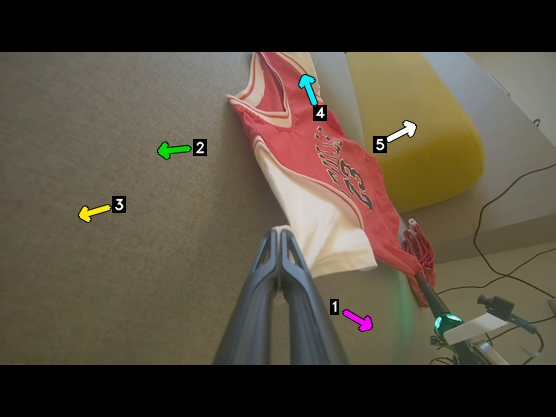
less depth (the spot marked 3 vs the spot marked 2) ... the spot marked 3
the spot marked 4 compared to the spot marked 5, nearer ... the spot marked 4
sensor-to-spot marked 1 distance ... 30.8 centimeters
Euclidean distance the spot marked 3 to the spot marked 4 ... 34.2 centimeters
